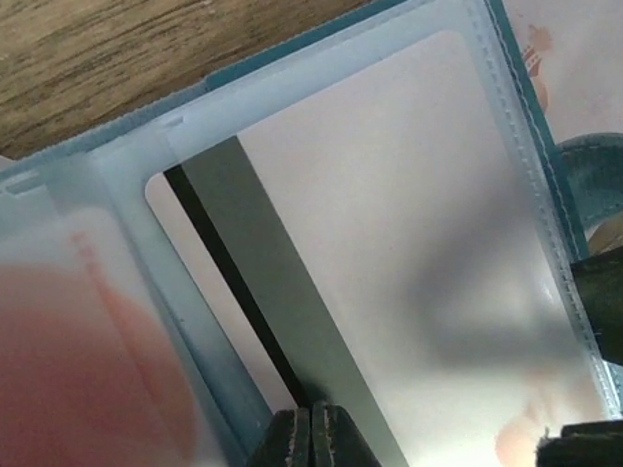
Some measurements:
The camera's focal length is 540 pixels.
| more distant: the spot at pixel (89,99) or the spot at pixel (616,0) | spot at pixel (616,0) |
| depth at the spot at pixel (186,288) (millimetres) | 84 |
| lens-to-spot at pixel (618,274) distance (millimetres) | 89 |
